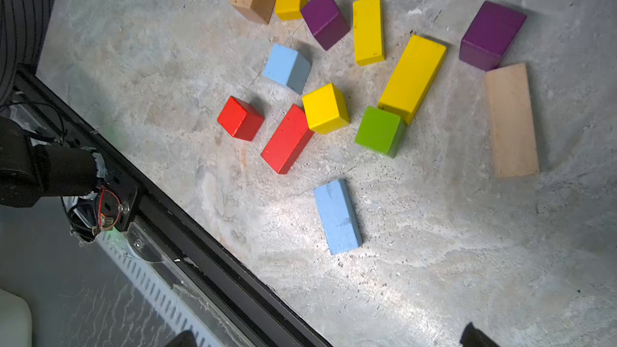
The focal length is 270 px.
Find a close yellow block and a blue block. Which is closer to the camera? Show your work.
Close yellow block: pixel (418, 65), depth ≈ 21.7 cm
Blue block: pixel (331, 194), depth ≈ 24.7 cm
Comparison: 21.7 < 24.7
Answer: close yellow block
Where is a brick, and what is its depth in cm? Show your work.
Pixel: (496, 25)
Edges: (470, 24), (509, 46)
Size in the image = √((509 − 470)² + (46 − 24)²) = 45 px
Real size ≈ 3.0 cm
Distance = focal length × real size ÷ size in the image = 270 × 3.0 ÷ 45 = 18.0 cm
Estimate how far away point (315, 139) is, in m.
0.27
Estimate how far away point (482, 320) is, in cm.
21.4
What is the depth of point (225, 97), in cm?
30.7
